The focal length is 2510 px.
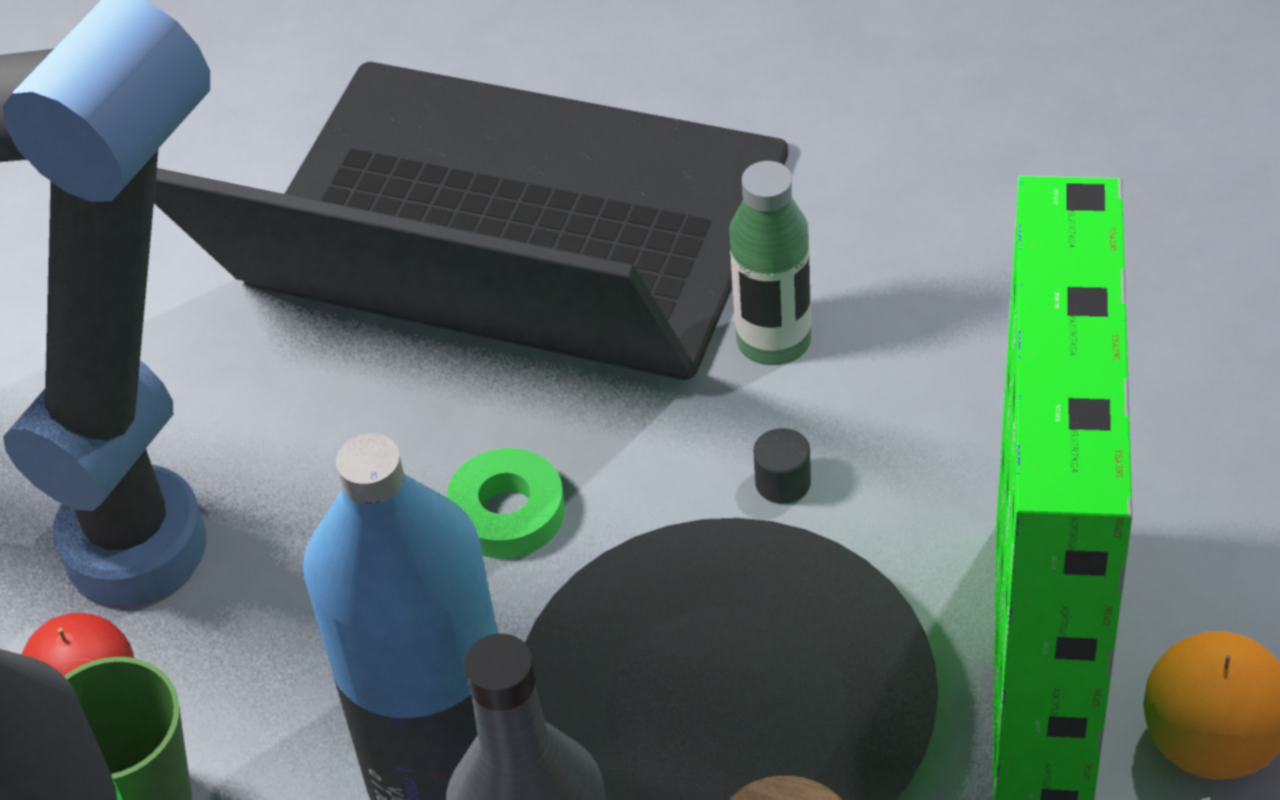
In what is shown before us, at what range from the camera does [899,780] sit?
1.379 meters

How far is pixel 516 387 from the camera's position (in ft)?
5.279

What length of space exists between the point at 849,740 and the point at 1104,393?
318 millimetres

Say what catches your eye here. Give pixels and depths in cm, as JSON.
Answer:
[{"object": "plate", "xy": [736, 664], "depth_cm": 145.7}, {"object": "bottle", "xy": [770, 268], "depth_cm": 153.6}]

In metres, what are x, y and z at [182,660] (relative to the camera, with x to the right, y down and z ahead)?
(-0.272, 0.155, 1.491)

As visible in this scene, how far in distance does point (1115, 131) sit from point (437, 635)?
717mm

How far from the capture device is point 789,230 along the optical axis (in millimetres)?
1524

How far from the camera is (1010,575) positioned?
1202 mm

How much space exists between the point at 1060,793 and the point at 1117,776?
80mm

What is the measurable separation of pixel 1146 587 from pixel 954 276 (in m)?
0.270

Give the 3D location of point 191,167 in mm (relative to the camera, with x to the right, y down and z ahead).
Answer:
(-314, -163, 1759)

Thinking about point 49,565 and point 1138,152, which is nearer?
point 49,565

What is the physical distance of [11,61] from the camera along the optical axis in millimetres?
1202

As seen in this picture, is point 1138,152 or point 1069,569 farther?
point 1138,152

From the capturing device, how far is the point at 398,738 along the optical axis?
128.6cm

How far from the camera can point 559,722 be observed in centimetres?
142.9

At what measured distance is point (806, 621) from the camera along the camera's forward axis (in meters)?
1.471
